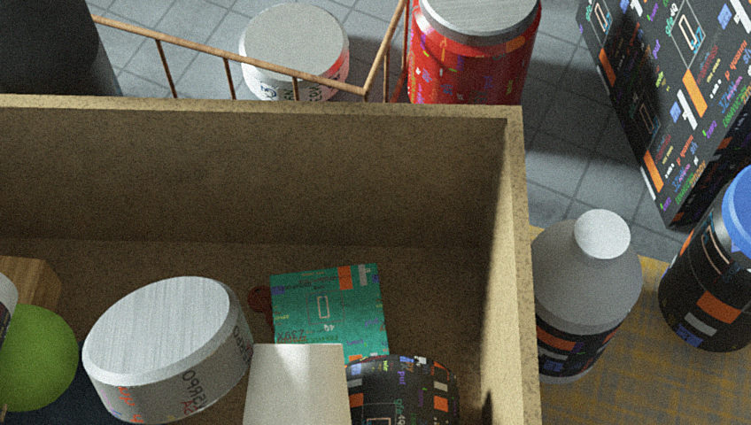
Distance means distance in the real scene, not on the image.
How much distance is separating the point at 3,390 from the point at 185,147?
173mm

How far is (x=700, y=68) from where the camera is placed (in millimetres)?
573

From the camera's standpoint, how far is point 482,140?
532mm

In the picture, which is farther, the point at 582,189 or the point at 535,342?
the point at 582,189

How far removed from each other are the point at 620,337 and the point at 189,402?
0.314m

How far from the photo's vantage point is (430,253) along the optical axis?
656mm

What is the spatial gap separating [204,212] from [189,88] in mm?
152

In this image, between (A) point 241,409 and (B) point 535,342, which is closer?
(B) point 535,342

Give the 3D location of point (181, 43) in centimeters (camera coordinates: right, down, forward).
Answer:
(-13.2, -11.4, 62.0)

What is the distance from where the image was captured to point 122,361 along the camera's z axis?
18.01 inches

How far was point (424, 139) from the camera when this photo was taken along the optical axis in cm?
53.2

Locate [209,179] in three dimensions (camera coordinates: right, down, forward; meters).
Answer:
(-0.105, -0.021, 0.579)

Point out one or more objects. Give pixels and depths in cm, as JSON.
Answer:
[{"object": "bottle", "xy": [581, 291], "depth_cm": 50.9}, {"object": "can", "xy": [295, 48], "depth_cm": 70.5}]

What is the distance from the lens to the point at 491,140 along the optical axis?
53.2 cm

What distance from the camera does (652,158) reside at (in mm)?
670

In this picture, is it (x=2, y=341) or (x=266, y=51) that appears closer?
(x=2, y=341)

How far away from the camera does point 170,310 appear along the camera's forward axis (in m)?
0.485

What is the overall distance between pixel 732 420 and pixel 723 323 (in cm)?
7.3
